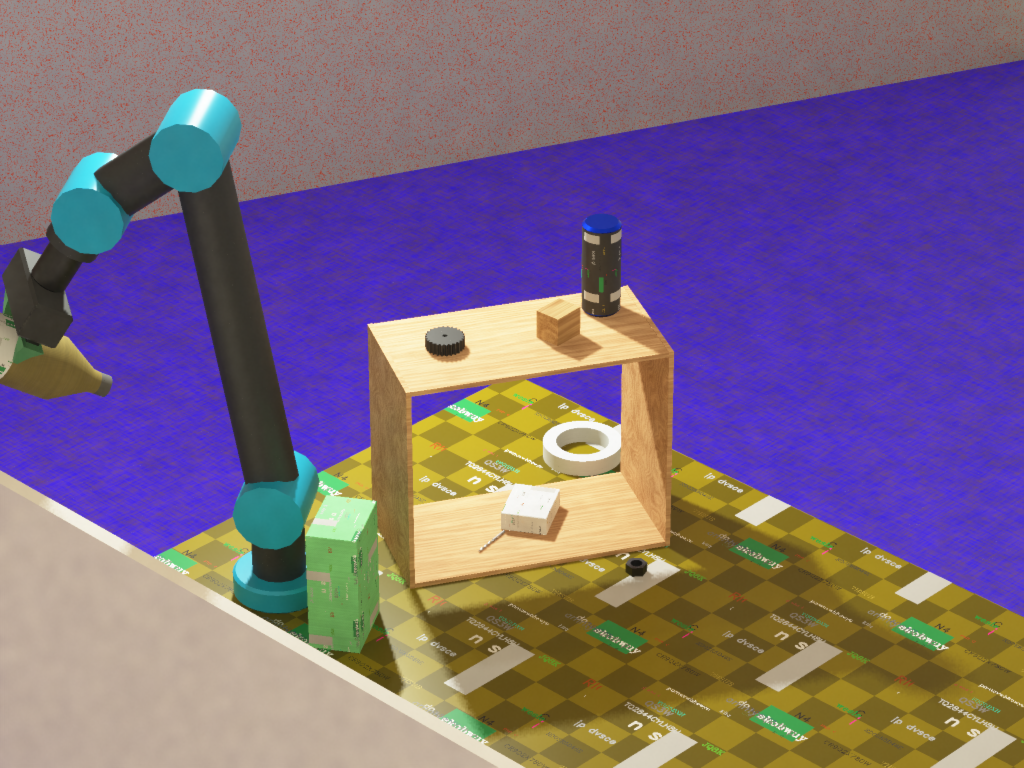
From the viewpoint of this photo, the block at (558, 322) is 4.9 meters away.
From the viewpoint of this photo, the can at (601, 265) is 4.9 meters away.
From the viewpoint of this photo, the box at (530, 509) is 5.0 meters away.
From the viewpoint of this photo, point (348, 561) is 4.7 meters away.
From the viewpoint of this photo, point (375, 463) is 5.0 meters away.
